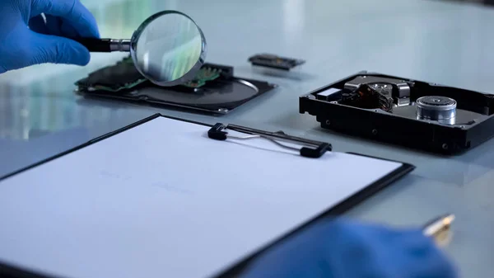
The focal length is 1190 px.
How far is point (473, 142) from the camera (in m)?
0.79
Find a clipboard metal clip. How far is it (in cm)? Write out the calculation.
Location: (273, 138)
Opposite edges: (209, 129), (331, 149)
Apparent span = sqrt((331 - 209)^2 + (149 - 129)^2) = 124 px
Actual span ≈ 8.0 cm
Distance from the camera = focal length * actual span / apparent span = 1190 * 8.0 / 124 = 76.8 cm
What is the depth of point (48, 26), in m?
0.95
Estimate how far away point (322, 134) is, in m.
0.84
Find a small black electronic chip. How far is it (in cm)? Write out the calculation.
Location: (275, 61)
Opposite edges: (249, 59), (304, 63)
Apparent span = sqrt((304 - 249)^2 + (63 - 59)^2) = 55 px
Actual span ≈ 4.6 cm
Distance from the camera = focal length * actual span / apparent span = 1190 * 4.6 / 55 = 99.5 cm
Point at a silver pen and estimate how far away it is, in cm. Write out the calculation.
Location: (440, 229)
Opposite edges: (434, 240), (450, 214)
Apparent span = sqrt((450 - 434)^2 + (240 - 214)^2) = 31 px
Actual span ≈ 1.8 cm
Distance from the camera = focal length * actual span / apparent span = 1190 * 1.8 / 31 = 69.1 cm
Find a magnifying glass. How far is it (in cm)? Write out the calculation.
Location: (161, 49)
Opposite edges: (77, 40), (204, 50)
Apparent span = sqrt((204 - 77)^2 + (50 - 40)^2) = 127 px
Actual span ≈ 9.5 cm
Distance from the camera = focal length * actual span / apparent span = 1190 * 9.5 / 127 = 89.0 cm
